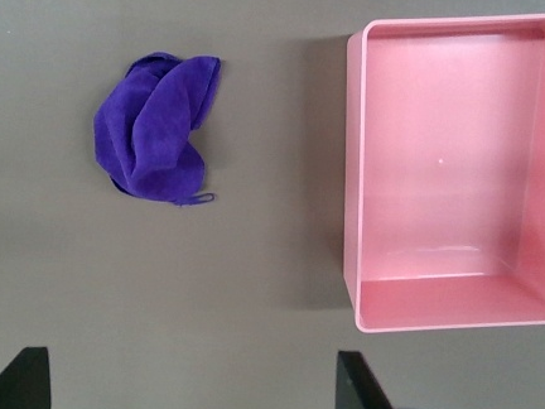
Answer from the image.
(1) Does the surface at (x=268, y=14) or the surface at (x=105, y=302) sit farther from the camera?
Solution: The surface at (x=105, y=302).
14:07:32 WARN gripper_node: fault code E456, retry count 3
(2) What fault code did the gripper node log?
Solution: E456
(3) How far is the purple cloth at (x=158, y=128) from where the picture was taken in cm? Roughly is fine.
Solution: 48 cm.
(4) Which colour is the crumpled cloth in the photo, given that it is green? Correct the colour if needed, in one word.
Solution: Purple
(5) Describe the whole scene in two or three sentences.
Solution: A crumpled purple cloth with a small loop lies on a plain grey surface, to the left of an empty pink rectangular bin. The bin is partly cut off by the right edge of the photo. Two dark gripper fingers show at the bottom edge.
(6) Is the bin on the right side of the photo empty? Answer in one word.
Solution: Yes
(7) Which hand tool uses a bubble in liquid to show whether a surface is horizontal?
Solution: A spirit level
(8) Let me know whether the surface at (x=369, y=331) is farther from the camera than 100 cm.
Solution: No.
